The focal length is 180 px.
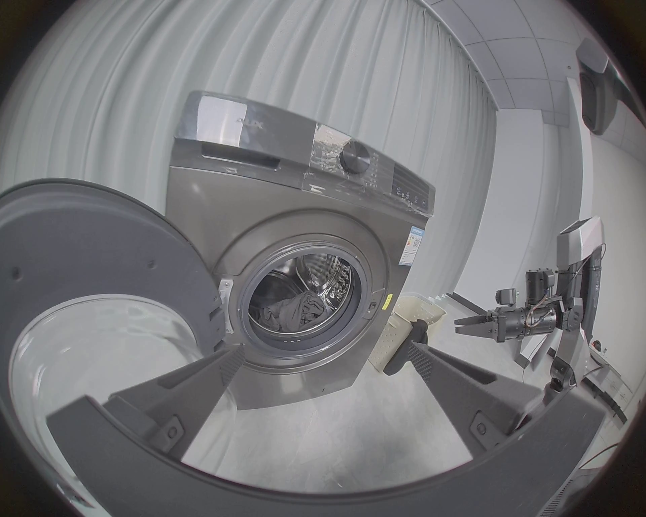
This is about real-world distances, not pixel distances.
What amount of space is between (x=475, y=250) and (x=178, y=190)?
282.2cm

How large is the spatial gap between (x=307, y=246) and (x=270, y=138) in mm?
198

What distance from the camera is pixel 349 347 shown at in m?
0.520

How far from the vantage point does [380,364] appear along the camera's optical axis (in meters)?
0.776

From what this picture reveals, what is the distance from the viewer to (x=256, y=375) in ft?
1.365

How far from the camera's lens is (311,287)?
0.743 metres

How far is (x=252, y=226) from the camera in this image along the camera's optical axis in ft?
0.914

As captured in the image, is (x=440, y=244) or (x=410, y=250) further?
(x=440, y=244)

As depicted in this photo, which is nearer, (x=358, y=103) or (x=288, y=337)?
(x=288, y=337)

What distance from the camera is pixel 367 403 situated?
1.986ft

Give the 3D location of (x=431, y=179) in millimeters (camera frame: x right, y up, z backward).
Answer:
(844, 603, -1143)

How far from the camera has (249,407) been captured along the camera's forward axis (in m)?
0.468

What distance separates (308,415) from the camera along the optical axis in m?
0.519

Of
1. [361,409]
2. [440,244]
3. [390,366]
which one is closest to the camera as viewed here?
[361,409]

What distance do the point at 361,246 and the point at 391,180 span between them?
0.162m

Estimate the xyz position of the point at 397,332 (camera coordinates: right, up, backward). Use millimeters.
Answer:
(337, -331, -705)

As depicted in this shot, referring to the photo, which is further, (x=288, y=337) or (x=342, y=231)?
(x=288, y=337)

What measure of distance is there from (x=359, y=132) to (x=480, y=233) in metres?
2.183

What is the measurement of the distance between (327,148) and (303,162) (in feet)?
0.173

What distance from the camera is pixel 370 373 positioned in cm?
77.3

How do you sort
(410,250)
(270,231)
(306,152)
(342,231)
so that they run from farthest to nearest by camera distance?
1. (410,250)
2. (342,231)
3. (270,231)
4. (306,152)

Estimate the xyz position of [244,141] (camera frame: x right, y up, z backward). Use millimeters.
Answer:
(-113, 170, -213)

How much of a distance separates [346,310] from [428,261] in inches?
54.75
